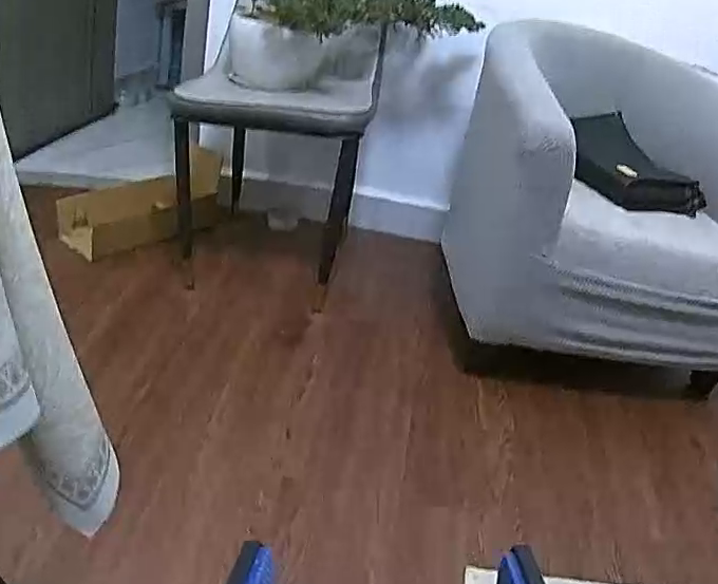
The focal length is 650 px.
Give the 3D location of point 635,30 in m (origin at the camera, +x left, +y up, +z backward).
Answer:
(-0.680, 0.689, -1.448)

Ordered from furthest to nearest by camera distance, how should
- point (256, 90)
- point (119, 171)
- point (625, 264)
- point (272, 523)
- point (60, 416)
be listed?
1. point (119, 171)
2. point (256, 90)
3. point (625, 264)
4. point (272, 523)
5. point (60, 416)

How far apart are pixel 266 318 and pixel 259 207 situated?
1.810 feet

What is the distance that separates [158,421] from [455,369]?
582 millimetres

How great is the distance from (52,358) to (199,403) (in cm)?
68.7

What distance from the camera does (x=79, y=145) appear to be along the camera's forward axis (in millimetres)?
2227

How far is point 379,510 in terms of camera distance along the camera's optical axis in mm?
921

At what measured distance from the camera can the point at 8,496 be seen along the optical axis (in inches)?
32.81

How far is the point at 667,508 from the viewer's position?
38.97 inches

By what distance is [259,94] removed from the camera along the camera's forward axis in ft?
4.191

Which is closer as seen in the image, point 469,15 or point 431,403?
point 431,403

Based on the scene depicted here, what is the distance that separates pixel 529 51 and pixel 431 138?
0.513 meters

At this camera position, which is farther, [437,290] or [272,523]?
[437,290]

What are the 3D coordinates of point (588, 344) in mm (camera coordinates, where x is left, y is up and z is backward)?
(-428, -91, -1157)

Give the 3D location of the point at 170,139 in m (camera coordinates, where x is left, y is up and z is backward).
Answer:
(0.695, 0.579, -2.302)

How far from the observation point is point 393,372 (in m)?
1.234

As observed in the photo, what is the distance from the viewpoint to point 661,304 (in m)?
1.098

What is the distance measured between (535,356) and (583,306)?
0.274 m

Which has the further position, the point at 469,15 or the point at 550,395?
the point at 469,15

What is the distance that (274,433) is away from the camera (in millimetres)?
1038

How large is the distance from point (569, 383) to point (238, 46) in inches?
38.77

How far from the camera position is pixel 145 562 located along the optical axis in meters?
0.780

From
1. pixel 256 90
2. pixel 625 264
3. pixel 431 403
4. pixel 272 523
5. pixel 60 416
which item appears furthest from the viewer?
pixel 256 90
